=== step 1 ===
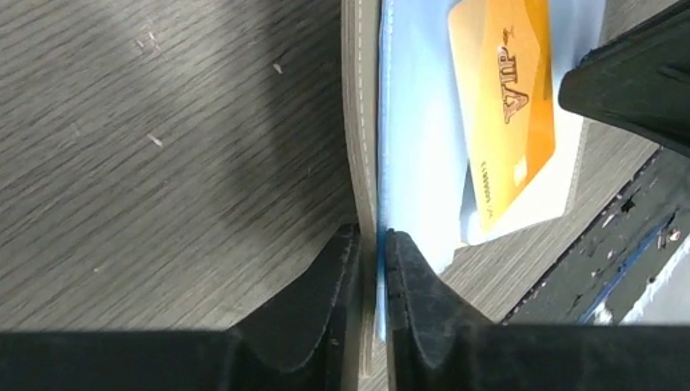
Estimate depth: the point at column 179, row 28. 127mm
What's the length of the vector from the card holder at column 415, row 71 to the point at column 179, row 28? 65mm
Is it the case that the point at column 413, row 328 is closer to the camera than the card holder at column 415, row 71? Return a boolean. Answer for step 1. true
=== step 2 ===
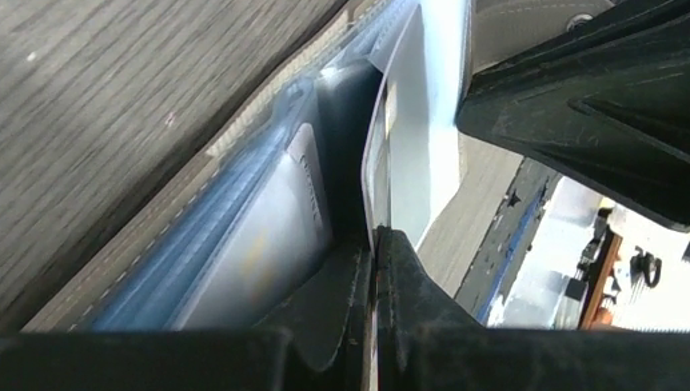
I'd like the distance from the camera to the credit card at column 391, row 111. 145mm
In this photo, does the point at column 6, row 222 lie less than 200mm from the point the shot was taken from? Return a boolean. true
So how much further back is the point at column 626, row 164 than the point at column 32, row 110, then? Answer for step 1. 182mm
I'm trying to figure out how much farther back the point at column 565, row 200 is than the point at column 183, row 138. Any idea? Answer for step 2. 399mm
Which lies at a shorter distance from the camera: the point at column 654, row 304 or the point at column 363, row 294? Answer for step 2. the point at column 363, row 294
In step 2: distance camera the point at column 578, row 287 797mm
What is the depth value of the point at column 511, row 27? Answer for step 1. 181mm
